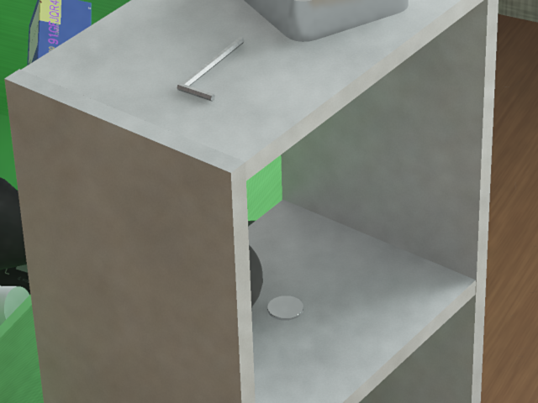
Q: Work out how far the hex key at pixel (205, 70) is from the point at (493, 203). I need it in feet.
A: Around 2.3 feet
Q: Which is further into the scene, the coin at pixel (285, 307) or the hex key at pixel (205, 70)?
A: The coin
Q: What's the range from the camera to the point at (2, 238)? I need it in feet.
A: Around 4.9 feet
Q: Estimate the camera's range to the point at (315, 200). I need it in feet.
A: Around 4.5 feet
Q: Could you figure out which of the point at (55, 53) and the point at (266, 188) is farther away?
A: The point at (266, 188)
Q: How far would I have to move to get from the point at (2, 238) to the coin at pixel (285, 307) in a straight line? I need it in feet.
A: Around 1.0 feet
